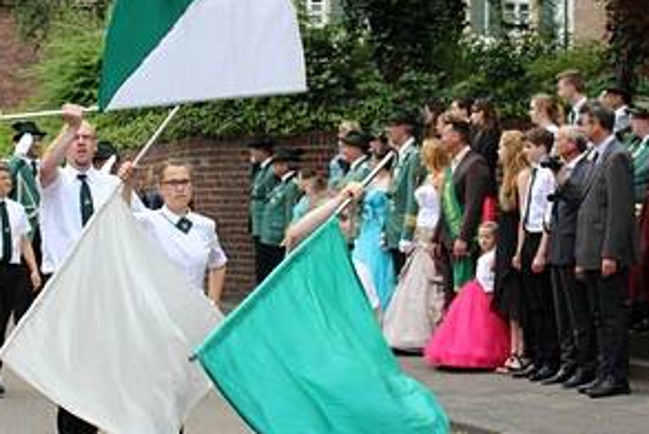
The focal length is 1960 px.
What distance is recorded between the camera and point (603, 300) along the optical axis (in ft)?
51.4

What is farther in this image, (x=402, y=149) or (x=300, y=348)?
(x=402, y=149)

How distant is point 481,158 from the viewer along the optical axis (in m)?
17.9

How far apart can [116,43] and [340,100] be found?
51.6ft

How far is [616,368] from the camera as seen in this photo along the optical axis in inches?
615

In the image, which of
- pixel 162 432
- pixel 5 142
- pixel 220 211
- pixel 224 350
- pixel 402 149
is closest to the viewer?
pixel 224 350

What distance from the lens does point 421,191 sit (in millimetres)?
18445

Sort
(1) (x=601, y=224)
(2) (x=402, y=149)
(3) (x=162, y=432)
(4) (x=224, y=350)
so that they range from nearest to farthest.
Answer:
(4) (x=224, y=350)
(3) (x=162, y=432)
(1) (x=601, y=224)
(2) (x=402, y=149)

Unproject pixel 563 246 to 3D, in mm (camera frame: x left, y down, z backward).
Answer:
(-1955, 244, -16007)

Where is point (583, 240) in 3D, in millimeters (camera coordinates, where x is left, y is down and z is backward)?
(-2066, 185, -15617)

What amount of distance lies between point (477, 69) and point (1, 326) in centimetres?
1116

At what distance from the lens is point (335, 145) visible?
24.7m

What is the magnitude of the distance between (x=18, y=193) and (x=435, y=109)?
4932 millimetres

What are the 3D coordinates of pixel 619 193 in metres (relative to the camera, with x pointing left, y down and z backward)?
(-2.32, -0.18, -15.40)

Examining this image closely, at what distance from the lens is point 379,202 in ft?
64.5

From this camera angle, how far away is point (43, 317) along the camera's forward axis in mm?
9904

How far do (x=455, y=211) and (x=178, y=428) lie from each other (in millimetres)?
8556

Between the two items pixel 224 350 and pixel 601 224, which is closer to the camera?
pixel 224 350

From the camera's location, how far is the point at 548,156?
54.9 feet

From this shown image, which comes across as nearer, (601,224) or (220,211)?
(601,224)

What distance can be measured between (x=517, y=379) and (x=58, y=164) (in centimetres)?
646

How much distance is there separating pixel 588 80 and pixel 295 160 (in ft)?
14.3

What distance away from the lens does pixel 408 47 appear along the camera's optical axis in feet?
88.2
